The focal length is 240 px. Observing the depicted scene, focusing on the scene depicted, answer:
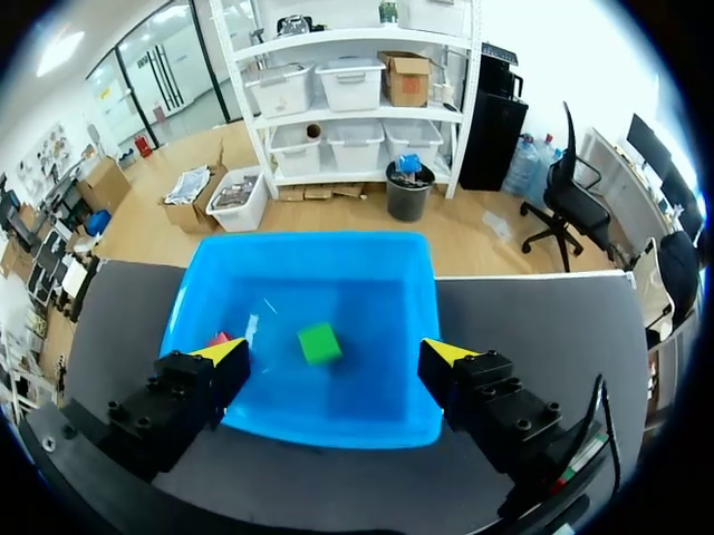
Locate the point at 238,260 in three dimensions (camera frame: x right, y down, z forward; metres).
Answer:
(-0.112, 0.000, 0.235)

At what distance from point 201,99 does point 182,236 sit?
8.048ft

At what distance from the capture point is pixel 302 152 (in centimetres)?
117.6

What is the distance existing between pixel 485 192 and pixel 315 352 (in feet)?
5.283

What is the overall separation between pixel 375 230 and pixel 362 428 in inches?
45.59

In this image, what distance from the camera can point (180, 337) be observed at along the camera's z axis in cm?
17.6

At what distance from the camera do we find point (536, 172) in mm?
1099

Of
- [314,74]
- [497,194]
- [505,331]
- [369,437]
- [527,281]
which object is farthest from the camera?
[497,194]

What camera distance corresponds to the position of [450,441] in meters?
0.150

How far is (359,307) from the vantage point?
0.770ft

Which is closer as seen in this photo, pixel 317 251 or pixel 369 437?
pixel 369 437

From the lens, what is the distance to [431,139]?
1.122 metres

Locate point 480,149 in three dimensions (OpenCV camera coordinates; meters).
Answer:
(0.807, -0.653, 1.114)

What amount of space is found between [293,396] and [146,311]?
26.0 cm

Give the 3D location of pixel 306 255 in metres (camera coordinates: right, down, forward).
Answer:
(-0.035, -0.004, 0.222)

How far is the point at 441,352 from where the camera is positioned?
0.287 ft

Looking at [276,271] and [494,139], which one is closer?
[276,271]

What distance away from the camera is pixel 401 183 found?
1.112 m

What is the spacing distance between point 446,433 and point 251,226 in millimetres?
1377

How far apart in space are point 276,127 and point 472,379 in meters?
1.559

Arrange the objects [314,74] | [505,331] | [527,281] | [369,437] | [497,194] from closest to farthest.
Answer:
[369,437] → [505,331] → [527,281] → [314,74] → [497,194]

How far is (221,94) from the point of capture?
226.5cm

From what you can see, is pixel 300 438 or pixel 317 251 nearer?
pixel 300 438
